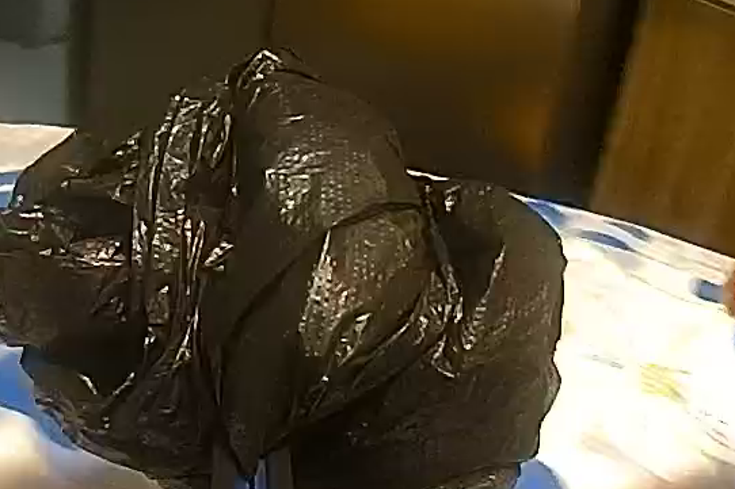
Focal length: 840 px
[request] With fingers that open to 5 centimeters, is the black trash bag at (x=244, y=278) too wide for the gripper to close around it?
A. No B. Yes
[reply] B
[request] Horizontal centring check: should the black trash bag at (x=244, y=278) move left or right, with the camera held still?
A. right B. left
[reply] A
